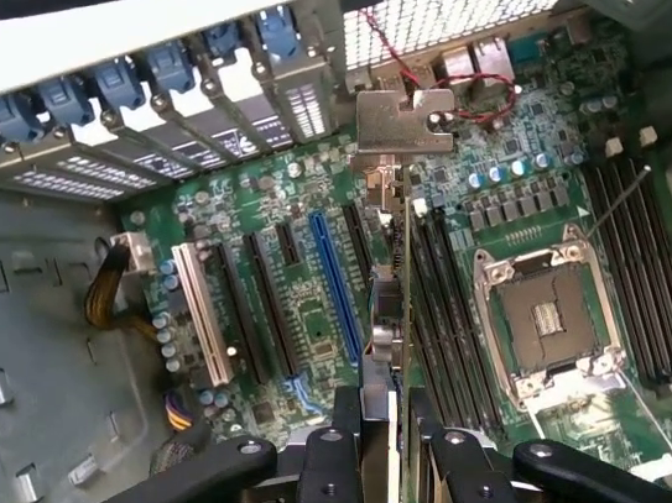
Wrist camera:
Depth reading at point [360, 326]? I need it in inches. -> 11.6
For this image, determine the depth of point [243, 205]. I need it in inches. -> 11.8
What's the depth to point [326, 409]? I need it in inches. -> 11.5
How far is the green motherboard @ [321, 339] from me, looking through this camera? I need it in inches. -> 11.6
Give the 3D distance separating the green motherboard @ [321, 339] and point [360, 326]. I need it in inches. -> 1.0
